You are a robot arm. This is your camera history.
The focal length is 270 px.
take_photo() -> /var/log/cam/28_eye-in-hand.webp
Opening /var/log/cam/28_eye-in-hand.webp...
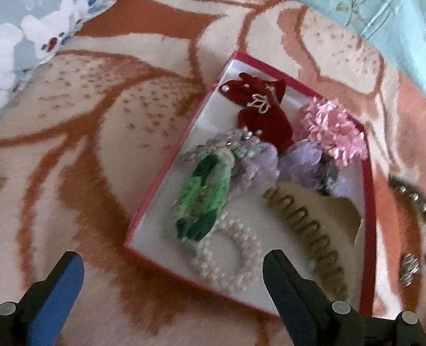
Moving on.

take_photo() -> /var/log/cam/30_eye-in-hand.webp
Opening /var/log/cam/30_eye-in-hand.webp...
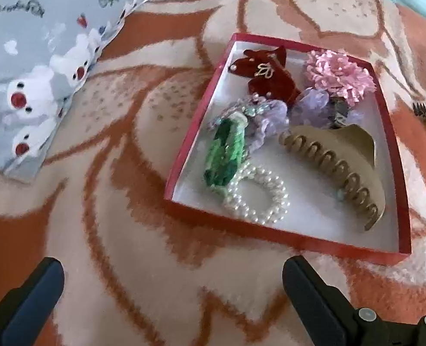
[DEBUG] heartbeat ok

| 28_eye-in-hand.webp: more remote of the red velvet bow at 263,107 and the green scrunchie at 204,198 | the red velvet bow |
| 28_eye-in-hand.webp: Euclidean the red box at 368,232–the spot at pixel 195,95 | 24.0 cm |
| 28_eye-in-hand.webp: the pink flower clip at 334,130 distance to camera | 28.7 cm |
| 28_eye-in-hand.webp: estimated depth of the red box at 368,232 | 24.3 cm |
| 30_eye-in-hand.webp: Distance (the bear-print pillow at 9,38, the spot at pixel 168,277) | 29.6 cm |
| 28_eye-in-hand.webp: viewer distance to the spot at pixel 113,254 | 16.5 cm |
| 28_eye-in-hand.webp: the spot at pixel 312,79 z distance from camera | 39.3 cm |
